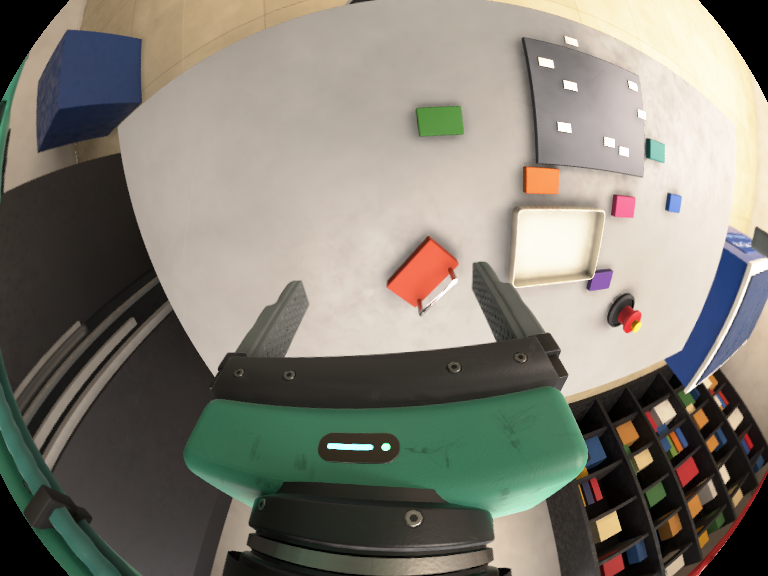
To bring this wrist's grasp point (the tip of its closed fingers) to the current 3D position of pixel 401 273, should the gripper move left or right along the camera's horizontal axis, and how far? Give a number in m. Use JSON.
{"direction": "right", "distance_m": 0.024}

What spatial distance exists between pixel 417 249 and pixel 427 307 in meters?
0.086

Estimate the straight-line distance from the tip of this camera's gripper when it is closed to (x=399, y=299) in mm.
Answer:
265

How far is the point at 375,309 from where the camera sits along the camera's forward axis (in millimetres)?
440

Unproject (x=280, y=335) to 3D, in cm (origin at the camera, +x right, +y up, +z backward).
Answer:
(-5.5, -2.5, -12.8)

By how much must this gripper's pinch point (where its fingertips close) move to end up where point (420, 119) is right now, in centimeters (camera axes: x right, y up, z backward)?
(4.5, 21.3, -11.3)

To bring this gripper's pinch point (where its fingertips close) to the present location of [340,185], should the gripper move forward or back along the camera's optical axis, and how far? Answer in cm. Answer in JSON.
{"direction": "forward", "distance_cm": 17.4}

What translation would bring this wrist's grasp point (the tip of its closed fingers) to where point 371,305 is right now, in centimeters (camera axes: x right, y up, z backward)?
(-2.3, -3.2, -27.2)

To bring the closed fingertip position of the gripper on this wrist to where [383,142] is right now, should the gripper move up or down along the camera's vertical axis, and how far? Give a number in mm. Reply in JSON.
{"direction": "up", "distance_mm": 193}

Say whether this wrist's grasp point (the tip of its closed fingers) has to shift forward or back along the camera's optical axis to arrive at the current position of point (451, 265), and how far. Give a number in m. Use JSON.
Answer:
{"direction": "forward", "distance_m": 0.205}

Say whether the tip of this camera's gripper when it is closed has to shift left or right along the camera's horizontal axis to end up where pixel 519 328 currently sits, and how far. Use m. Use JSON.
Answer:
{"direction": "right", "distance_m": 0.055}

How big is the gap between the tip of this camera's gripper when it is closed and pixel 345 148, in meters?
0.245

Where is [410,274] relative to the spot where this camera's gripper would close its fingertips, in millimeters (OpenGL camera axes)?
(38, 18, -215)

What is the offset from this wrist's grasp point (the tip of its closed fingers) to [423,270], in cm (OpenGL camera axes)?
(5.7, 2.3, -21.1)

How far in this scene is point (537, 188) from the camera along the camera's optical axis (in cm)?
31.0

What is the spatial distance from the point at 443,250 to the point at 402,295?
9.5cm

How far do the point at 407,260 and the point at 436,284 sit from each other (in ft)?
0.189

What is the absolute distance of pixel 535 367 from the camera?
0.206ft

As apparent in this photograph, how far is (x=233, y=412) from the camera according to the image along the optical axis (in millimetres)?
61

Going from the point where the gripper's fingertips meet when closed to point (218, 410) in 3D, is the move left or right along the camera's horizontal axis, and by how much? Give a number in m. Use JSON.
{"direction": "left", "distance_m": 0.052}
